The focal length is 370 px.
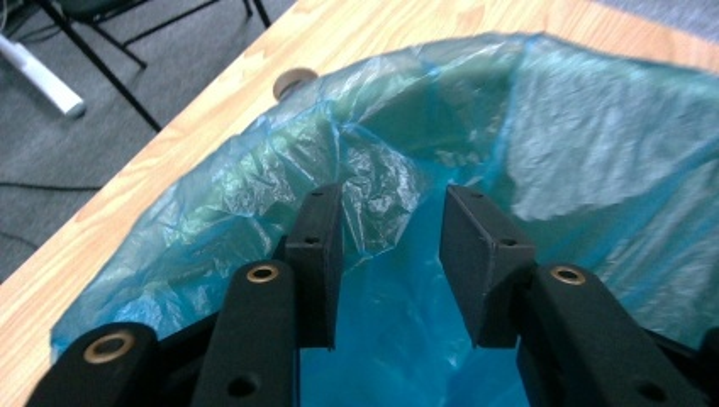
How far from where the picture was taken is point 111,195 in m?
0.349

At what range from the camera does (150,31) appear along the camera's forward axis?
1.140 metres

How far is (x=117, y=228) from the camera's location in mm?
334

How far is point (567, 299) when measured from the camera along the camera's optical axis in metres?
0.060

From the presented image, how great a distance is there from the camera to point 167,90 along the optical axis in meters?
1.221

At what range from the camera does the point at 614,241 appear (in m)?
0.108

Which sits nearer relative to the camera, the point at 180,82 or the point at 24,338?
the point at 24,338

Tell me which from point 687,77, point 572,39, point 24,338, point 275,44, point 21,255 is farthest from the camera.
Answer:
point 21,255

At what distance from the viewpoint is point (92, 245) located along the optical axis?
0.331 m

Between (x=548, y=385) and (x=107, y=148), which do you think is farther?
(x=107, y=148)

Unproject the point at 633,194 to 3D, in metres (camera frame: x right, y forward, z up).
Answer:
(0.079, 0.105, 0.003)

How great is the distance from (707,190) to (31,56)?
1.843 m

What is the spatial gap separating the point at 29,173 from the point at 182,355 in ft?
4.912

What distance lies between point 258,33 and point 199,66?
0.769 ft

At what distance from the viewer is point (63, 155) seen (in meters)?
1.175

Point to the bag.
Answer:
(373, 180)

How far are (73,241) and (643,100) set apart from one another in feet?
1.370

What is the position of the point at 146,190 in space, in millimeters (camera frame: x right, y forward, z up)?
(-200, 346, 12)
